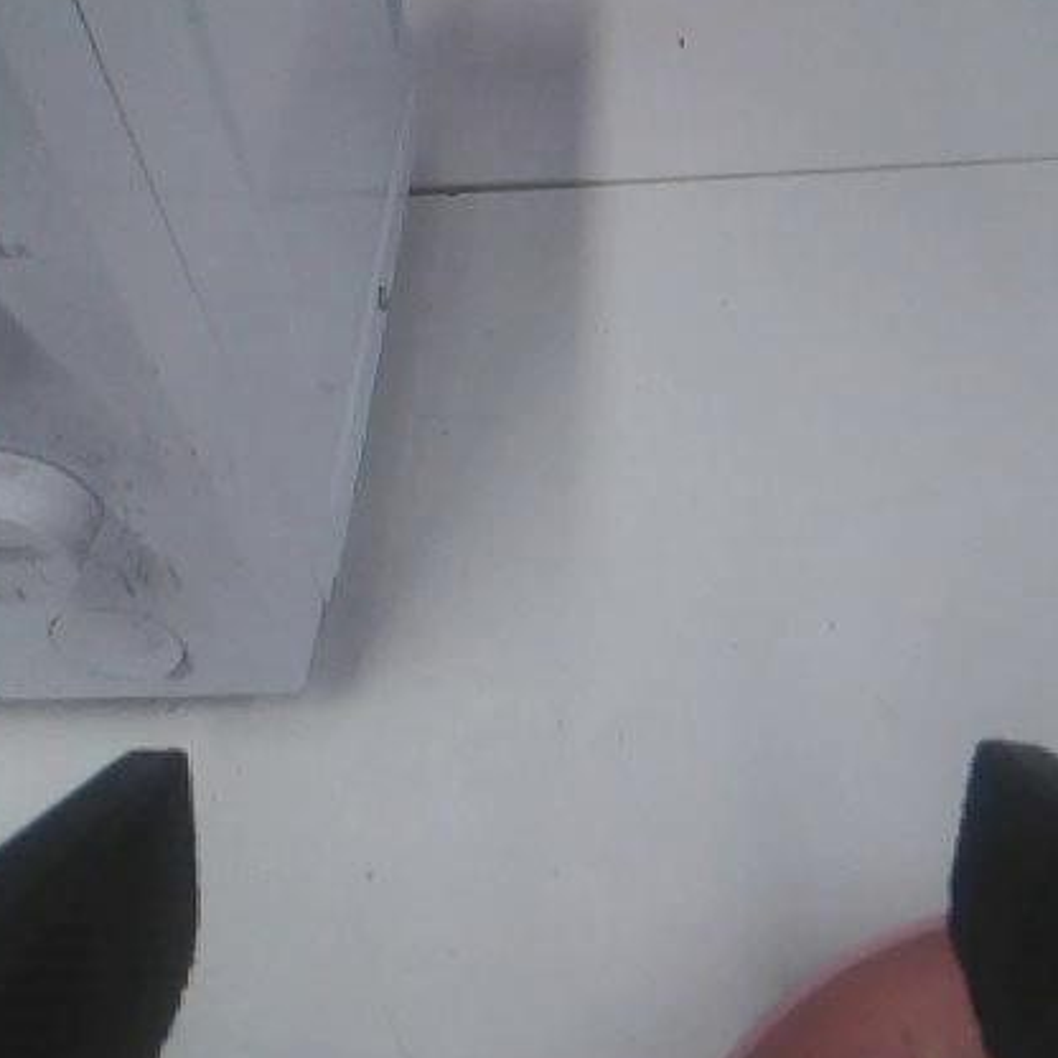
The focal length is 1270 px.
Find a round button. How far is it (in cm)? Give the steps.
Pixel: (118, 642)
Edge pixels: (51, 638), (183, 650)
Size in the image = sqrt((183 - 51)^2 + (650 - 638)^2) = 133 px
Physical size ≈ 3.5 cm
Distance = focal length * physical size / size in the image = 1270 * 3.5 / 133 = 33.4 cm
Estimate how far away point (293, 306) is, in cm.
36.6
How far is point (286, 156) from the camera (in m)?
0.36
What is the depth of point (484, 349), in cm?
48.3
